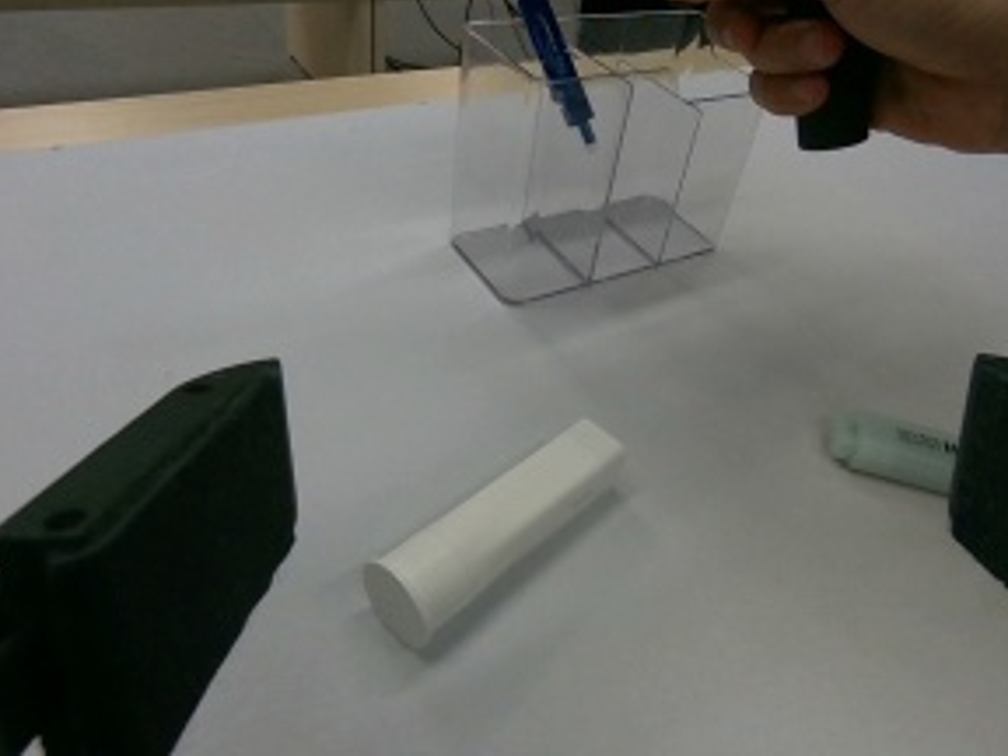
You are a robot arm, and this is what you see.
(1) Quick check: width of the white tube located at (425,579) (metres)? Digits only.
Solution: 0.022
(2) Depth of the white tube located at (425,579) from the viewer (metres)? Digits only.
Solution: 0.197
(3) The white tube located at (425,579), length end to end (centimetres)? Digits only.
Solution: 8.9
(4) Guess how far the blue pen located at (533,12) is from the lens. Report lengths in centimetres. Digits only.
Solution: 27.3
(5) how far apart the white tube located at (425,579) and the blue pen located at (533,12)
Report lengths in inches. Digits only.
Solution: 7.7
